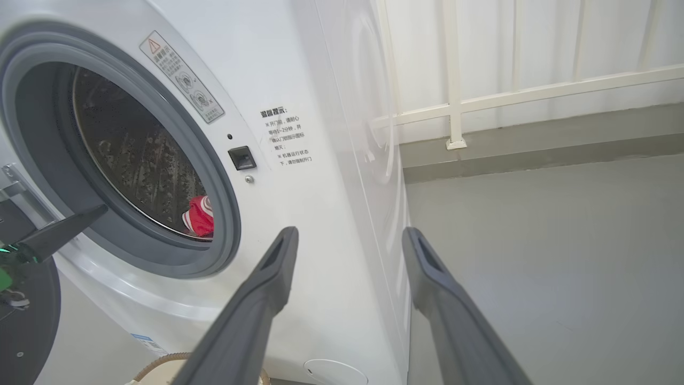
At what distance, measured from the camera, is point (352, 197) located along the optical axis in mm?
228

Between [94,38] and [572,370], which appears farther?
[572,370]

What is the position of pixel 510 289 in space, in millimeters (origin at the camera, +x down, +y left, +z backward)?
(195, -341, -522)

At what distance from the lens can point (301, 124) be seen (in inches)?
7.46

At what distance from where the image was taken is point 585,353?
39.0 cm

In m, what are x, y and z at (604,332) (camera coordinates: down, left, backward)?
(0.229, -0.432, -0.404)

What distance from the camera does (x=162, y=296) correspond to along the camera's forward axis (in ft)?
1.39

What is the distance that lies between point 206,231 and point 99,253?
0.537 ft

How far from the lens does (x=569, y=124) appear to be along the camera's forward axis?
34.07 inches

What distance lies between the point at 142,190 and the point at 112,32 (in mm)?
385

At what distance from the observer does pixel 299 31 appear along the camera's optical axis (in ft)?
0.53

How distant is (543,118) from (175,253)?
1.17 meters

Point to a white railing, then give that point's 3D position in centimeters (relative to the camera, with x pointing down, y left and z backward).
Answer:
[513,96], at (-30.8, -55.1, -82.0)

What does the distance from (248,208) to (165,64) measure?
145 mm

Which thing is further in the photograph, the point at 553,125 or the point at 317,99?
the point at 553,125

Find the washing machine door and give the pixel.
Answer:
(29, 321)

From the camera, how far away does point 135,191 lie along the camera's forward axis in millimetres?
474

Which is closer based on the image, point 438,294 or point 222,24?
point 438,294

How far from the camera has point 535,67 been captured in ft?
2.60
